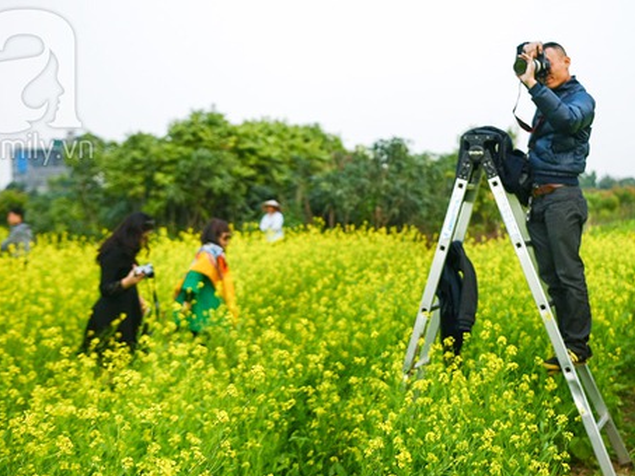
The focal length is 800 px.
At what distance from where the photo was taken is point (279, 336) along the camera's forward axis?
4.86 meters

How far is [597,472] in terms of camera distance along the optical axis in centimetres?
474

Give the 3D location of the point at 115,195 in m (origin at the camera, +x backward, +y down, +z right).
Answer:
(-19.00, -1.00, -4.73)

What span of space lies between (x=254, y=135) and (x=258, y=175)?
1287mm

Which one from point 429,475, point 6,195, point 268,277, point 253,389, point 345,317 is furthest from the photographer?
point 6,195

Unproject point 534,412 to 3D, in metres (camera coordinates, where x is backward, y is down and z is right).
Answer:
(-4.59, 1.01, 1.26)

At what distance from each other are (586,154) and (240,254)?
7184mm

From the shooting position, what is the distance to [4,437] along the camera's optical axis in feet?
12.1

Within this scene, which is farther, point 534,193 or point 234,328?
point 234,328

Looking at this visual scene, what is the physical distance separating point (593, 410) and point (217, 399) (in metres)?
2.44

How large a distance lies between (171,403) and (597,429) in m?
2.29

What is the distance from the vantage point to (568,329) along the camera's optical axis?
4542 mm

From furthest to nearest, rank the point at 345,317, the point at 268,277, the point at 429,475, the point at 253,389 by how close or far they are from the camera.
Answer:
the point at 268,277 → the point at 345,317 → the point at 253,389 → the point at 429,475

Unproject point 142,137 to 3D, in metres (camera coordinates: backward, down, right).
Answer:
(-18.91, -2.34, -4.09)

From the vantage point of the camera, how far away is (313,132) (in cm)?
2273

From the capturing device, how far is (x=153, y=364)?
14.8ft

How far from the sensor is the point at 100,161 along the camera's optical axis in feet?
62.0

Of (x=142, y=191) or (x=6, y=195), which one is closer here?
(x=142, y=191)

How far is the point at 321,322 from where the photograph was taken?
611 centimetres

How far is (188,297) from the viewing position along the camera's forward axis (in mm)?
6689

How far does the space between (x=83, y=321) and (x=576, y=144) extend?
195 inches

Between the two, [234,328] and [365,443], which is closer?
[365,443]

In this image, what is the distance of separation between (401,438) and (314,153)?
55.9 feet
